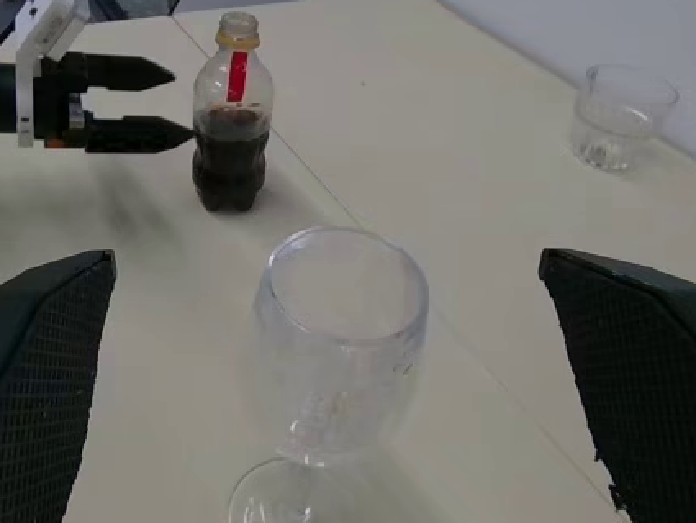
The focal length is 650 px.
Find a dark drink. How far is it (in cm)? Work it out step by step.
Location: (230, 133)
Edge pixels: (194, 156), (265, 161)
Span in the image = √((265 - 194)² + (161 - 156)²) = 71 px
True span ≈ 5.3 cm
Depth = focal length · true span / span in the image = 650 · 5.3 / 71 = 48.5 cm
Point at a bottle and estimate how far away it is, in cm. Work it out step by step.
Location: (233, 84)
Edge pixels: (193, 111), (270, 113)
Span in the image = √((270 - 193)² + (113 - 111)²) = 77 px
True span ≈ 5.6 cm
Depth = focal length · true span / span in the image = 650 · 5.6 / 77 = 47.3 cm
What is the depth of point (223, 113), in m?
0.459
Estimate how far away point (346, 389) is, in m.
0.224
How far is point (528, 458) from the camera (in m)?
0.375
